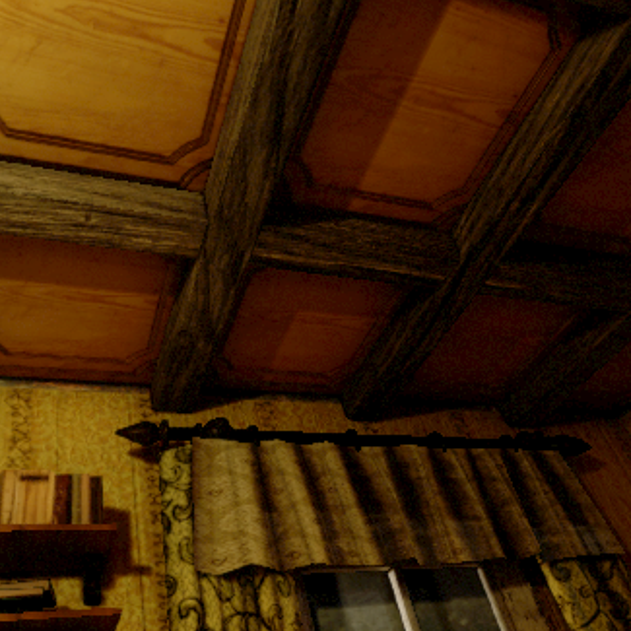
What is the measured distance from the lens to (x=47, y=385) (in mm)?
2227

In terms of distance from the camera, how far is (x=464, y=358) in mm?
2770

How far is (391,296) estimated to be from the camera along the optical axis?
2372mm

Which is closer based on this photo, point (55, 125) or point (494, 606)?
point (55, 125)

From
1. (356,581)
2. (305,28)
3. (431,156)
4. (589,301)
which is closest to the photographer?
(305,28)

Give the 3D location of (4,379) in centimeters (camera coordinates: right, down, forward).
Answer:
(-115, 24, 217)

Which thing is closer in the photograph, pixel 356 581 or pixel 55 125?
pixel 55 125

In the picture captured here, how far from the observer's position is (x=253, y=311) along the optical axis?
2253 millimetres

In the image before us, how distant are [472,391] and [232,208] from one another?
167 cm

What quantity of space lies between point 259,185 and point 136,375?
987 millimetres

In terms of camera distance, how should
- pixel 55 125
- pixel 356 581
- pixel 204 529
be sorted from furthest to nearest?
1. pixel 356 581
2. pixel 204 529
3. pixel 55 125

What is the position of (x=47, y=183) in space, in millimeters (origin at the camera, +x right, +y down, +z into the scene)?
(-706, -335, 1637)

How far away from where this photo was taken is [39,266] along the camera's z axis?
6.19 ft

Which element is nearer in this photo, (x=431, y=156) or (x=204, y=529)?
(x=204, y=529)

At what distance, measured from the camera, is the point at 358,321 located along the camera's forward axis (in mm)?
2428

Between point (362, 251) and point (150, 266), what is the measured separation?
2.19ft

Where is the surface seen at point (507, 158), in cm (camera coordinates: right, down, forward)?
(55, -43, 202)

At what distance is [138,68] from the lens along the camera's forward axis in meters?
1.58

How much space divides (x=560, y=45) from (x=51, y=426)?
1907mm

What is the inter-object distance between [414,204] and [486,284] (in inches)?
16.1

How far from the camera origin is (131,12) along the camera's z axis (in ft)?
4.89

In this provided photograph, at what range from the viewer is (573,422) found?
3261mm

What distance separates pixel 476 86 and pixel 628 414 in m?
2.24
